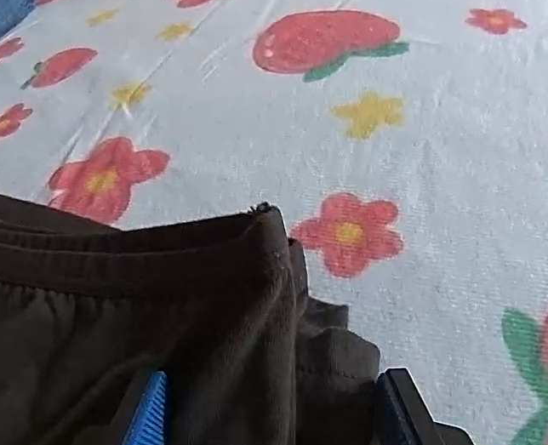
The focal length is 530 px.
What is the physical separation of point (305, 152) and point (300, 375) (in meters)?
0.098

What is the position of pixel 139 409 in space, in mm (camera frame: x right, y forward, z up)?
(-26, 98, -36)

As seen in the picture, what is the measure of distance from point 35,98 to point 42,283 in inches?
6.34

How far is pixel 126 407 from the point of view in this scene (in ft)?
0.321

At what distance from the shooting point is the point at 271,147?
208 millimetres

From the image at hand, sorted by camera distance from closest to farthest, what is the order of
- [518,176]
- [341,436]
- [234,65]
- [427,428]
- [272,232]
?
[427,428], [341,436], [272,232], [518,176], [234,65]

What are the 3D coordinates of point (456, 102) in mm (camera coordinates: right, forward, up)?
(74, 211, 50)

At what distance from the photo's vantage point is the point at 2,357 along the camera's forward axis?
14.7cm

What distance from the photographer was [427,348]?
0.136 m

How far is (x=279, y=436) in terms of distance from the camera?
0.113 meters

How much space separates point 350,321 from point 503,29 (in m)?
0.192

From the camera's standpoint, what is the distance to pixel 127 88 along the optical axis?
0.265 m

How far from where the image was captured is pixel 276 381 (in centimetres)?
12.2

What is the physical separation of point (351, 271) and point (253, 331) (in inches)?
1.65

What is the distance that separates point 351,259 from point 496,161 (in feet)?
0.224

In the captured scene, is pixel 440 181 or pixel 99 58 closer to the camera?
pixel 440 181

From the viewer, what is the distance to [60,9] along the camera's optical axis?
395mm

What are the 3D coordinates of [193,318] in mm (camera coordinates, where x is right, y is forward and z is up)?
(-21, 143, -25)

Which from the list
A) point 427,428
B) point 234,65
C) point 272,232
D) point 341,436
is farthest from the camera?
point 234,65

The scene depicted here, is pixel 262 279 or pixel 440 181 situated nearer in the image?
pixel 262 279

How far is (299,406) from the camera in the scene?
122 mm

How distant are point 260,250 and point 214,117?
0.344ft

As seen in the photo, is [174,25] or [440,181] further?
[174,25]
